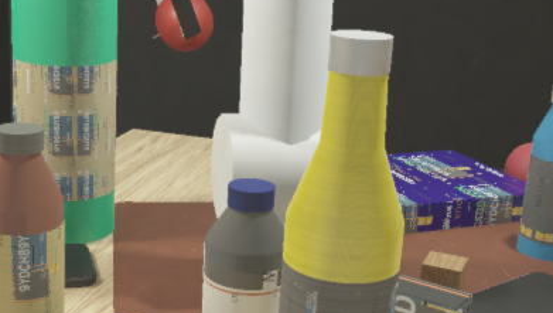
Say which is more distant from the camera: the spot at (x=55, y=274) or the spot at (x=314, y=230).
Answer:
spot at (x=55, y=274)
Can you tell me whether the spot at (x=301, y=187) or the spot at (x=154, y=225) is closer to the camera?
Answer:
spot at (x=301, y=187)
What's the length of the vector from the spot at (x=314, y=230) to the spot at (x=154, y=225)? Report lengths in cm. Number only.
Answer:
41
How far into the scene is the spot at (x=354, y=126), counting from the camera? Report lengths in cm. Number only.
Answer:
43
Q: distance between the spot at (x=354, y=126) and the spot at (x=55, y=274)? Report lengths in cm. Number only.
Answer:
24
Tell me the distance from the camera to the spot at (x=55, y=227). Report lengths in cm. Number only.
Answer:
55
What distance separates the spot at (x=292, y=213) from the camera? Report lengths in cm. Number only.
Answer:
45
